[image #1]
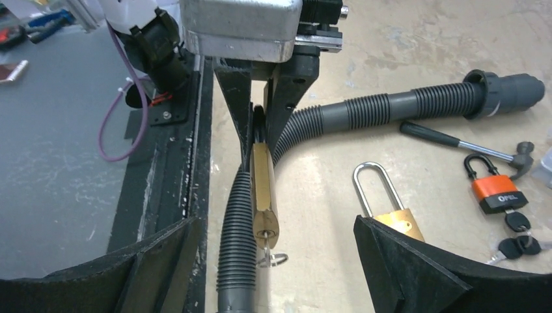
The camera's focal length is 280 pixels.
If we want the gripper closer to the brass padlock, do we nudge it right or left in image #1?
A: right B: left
A
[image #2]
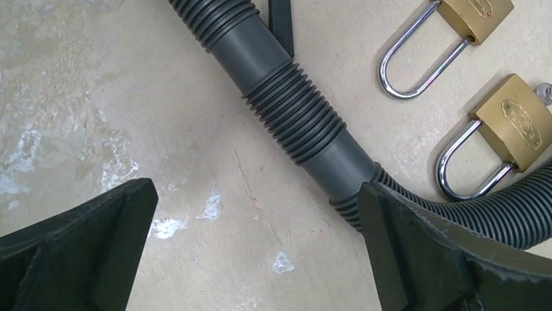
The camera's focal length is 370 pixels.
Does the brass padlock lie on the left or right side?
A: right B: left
A
